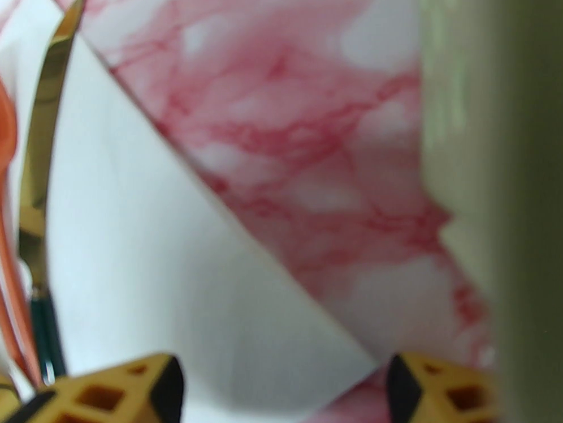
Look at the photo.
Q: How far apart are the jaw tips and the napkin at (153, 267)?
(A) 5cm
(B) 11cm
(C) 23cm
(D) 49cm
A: A
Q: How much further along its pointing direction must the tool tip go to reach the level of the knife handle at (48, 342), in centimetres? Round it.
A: 2cm
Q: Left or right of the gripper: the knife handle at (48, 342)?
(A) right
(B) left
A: B
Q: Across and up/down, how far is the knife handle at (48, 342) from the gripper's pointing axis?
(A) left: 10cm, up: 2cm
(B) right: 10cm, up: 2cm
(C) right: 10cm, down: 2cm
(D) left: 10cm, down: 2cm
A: D
